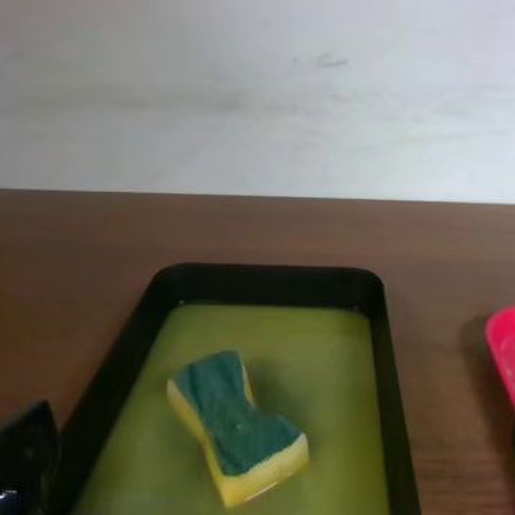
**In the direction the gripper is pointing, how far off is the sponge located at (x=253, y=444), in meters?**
0.111 meters from the fingertips.

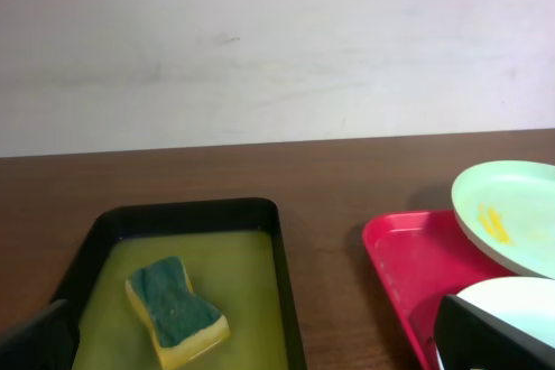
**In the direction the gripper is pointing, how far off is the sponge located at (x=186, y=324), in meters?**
0.123 meters from the fingertips.

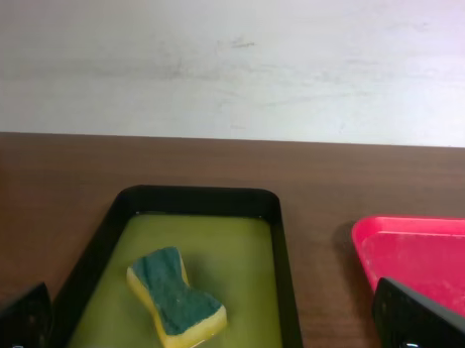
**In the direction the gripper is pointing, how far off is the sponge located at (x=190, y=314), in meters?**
0.110 meters from the fingertips.

